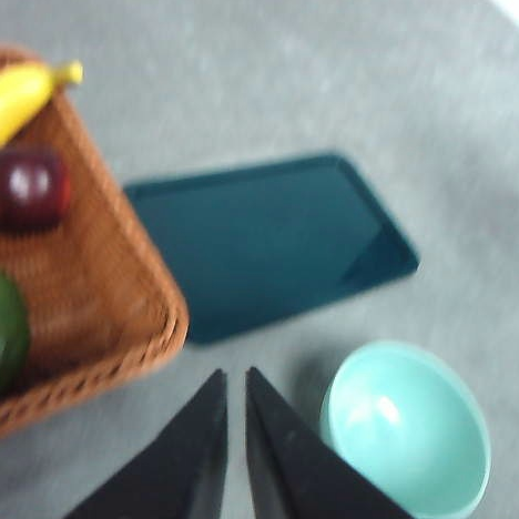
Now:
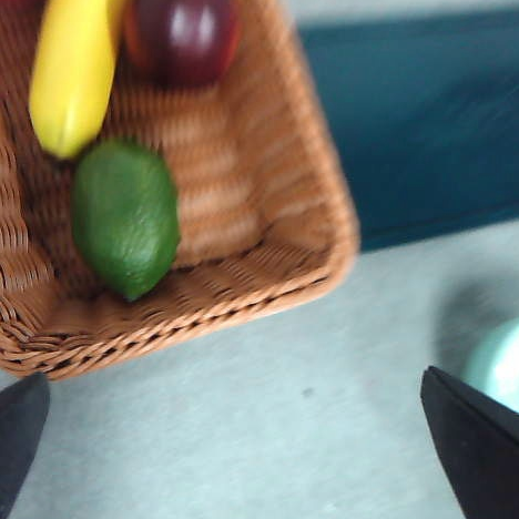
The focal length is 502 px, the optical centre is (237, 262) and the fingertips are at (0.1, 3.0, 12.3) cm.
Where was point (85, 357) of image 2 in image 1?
out of view
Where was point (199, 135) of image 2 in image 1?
[48, 268]
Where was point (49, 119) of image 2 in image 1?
out of view
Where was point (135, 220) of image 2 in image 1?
out of view
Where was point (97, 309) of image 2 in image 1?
out of view
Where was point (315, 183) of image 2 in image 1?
[147, 278]
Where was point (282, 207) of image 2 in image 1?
[128, 309]
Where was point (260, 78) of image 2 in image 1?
[94, 213]
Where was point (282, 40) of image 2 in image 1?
[105, 182]
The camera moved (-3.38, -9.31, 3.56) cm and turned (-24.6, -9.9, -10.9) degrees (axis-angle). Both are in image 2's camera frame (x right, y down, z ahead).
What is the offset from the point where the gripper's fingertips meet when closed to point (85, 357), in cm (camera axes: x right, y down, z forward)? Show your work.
In image 1: out of view, so can't triangulate
Depth ~ 24.1 cm
Right of the camera = (x - centre x) * depth / focal length = (85 - 237) * 24.1 / 502 = -7.3 cm
Down from the camera = (y - centre y) * depth / focal length = (357 - 262) * 24.1 / 502 = 4.6 cm
Offset = (right, down, depth) - fingertips = (-7.3, 4.6, 24.1) - (0.1, 3.0, 12.3) = (-7.4, 1.6, 11.8) cm
Would the fingertips close on that exact spot? no
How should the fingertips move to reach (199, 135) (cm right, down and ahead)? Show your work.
In image 1: (48, 268)
Lens distortion: small
Corrected for the turn = (48, 268) rotated by (24.6, 9.9, 10.9) degrees = (152, 14)
Parallax in y = 14 - 135 = -121 px
Pixels from centre = 14 - 262 = -248 px
Depth = (focal length * move down - pixels from centre * move ahead) / parallax = (502 * (-9.31) - (-248) * 3.56) / (-121) = (-4673.62 - (-882.88)) / (-121) = -3790.74 / (-121) = 31.3 cm
Right of the camera = (x - centre x) * depth / focal length = (199 - 237) * 31.3 / 502 = -2.4 cm
Down from the camera = (y - centre y) * depth / focal length = (135 - 262) * 31.3 / 502 = -7.9 cm
Offset = (right, down, depth) - fingertips = (-2.4, -7.9, 31.3) - (0.1, 3.0, 12.3) = (-2.5, -10.9, 19.0) cm
Would the fingertips close on that exact spot? no
